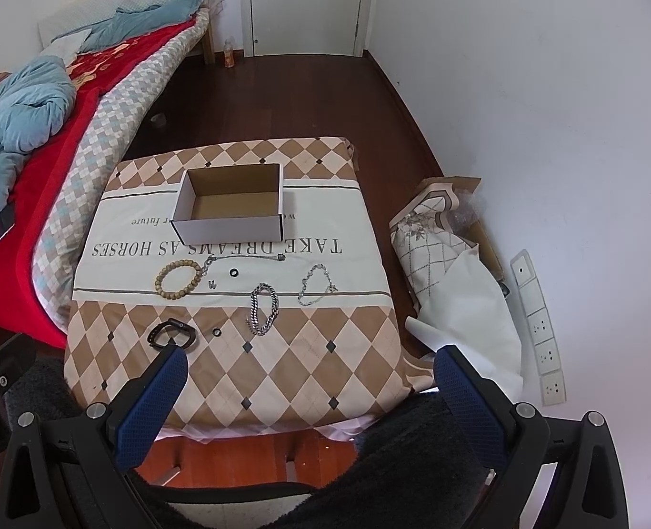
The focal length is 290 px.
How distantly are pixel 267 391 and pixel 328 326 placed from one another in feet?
0.44

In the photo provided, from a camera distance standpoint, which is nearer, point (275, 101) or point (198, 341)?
point (198, 341)

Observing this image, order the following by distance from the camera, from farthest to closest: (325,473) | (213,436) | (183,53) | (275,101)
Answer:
(275,101) → (183,53) → (325,473) → (213,436)

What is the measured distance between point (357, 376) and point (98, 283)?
481 mm

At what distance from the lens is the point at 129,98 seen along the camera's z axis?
72.4 centimetres

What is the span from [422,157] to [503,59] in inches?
28.07

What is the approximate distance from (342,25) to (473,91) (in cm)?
152.0

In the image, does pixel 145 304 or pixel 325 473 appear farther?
pixel 325 473

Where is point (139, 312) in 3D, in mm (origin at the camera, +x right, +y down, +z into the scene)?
(-304, 79, 409)

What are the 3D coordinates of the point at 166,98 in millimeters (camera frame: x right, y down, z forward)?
(-1039, -1106, 1507)

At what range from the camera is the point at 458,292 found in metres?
0.75

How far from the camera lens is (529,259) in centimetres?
70.6

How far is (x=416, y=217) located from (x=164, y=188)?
0.69 meters

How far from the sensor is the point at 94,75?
837 millimetres

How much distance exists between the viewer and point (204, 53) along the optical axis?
1.68 metres

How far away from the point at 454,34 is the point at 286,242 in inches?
44.55

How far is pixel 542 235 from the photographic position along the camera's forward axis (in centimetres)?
64.8

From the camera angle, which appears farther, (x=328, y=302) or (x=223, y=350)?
(x=328, y=302)

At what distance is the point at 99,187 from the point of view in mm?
571

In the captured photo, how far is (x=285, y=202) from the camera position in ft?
1.78

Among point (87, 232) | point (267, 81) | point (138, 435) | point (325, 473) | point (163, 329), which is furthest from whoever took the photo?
point (267, 81)

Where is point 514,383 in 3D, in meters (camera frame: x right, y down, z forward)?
(0.492, 0.305, 0.600)

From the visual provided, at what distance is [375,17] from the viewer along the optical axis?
62.03 inches
